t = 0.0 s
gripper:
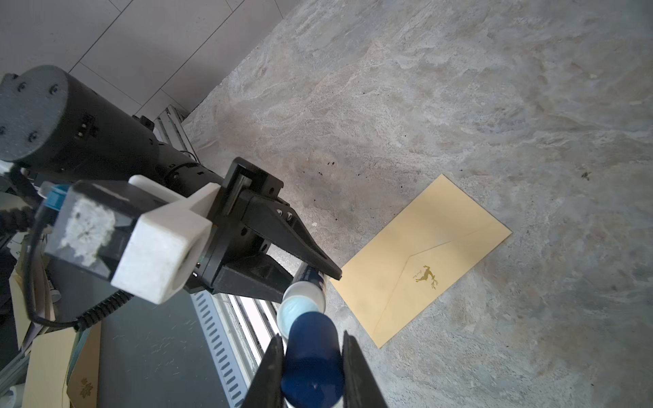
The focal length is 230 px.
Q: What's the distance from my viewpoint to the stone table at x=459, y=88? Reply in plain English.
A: I'd say 35.2 cm.
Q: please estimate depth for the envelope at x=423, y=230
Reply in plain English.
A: It's about 32.3 cm away.
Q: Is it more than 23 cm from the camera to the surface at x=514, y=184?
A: yes
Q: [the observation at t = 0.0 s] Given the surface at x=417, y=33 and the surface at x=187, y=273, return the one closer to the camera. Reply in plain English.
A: The nearer one is the surface at x=187, y=273.
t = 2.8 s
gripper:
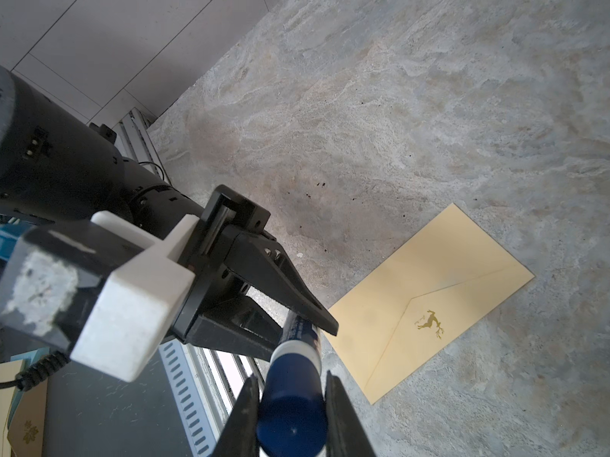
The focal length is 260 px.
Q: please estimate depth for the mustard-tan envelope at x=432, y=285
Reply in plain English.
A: Maybe 30.6 cm.
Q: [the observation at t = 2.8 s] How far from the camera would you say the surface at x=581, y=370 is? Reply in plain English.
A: Maybe 25.3 cm.
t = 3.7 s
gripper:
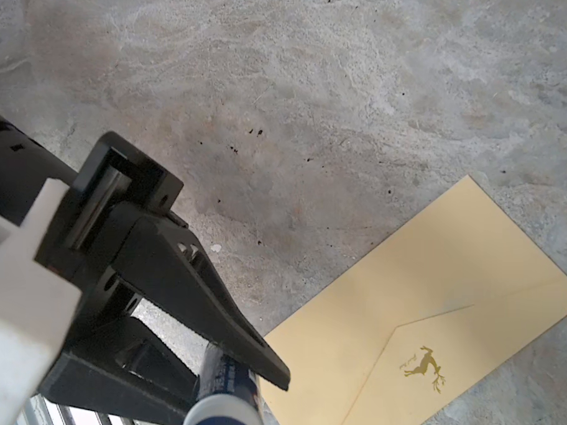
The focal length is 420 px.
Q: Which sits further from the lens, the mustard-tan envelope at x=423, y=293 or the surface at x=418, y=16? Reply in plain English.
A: It's the surface at x=418, y=16.
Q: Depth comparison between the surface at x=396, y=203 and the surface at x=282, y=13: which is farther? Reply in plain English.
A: I think the surface at x=282, y=13.
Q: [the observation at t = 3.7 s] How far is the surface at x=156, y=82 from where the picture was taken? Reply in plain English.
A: Roughly 40.6 cm.
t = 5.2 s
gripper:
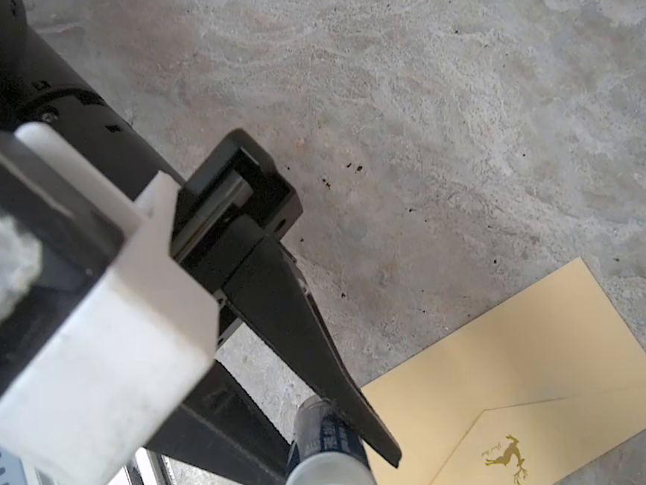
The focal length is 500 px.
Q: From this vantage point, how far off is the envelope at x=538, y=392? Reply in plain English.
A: The envelope at x=538, y=392 sits about 32.7 cm away.
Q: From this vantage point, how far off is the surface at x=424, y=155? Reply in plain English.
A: Around 39.4 cm.
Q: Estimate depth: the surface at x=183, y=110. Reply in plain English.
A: I'd estimate 42.7 cm.
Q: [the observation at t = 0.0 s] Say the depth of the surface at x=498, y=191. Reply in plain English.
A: About 30.5 cm from the camera.
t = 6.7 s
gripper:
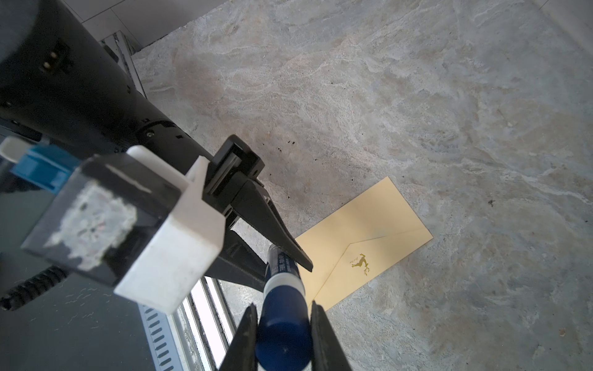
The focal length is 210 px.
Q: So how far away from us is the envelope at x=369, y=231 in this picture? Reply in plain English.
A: The camera is 32.9 cm from the envelope at x=369, y=231.
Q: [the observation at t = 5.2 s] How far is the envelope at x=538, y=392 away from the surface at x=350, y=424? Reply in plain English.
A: My estimate is 22.4 cm.
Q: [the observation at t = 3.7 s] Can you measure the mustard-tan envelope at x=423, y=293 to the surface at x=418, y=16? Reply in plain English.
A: Looks like 22.3 cm.
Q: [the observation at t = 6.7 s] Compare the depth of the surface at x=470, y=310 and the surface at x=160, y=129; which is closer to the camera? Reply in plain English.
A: The surface at x=160, y=129.
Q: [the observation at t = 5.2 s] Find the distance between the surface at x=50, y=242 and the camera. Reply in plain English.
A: That's 6.2 cm.
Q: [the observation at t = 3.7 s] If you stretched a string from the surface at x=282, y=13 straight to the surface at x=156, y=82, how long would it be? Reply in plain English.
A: That's roughly 13.4 cm.
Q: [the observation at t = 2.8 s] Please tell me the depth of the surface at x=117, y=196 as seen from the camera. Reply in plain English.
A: Maybe 16.1 cm.
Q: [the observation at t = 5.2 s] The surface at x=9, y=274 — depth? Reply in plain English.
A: Looks like 6.1 cm.
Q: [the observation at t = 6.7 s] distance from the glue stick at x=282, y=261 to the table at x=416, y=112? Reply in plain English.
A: Best guess: 36.6 cm.
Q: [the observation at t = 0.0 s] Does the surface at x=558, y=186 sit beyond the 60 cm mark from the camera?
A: no
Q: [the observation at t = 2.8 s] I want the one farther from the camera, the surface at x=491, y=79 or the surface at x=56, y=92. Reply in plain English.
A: Probably the surface at x=56, y=92.
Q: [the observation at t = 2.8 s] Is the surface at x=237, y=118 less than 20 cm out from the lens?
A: no
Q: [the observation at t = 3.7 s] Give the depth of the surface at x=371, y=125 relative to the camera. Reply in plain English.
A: 36.8 cm from the camera.
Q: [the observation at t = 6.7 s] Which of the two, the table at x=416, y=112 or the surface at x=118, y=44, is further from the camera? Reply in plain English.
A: The farther one is the surface at x=118, y=44.
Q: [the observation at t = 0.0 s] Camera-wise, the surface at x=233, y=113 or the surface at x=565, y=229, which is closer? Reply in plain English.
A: It looks like the surface at x=565, y=229 is nearer.
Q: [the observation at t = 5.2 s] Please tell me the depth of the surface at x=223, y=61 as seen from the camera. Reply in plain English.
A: 43.8 cm from the camera.
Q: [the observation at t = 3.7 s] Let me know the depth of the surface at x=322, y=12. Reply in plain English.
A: 40.4 cm from the camera.
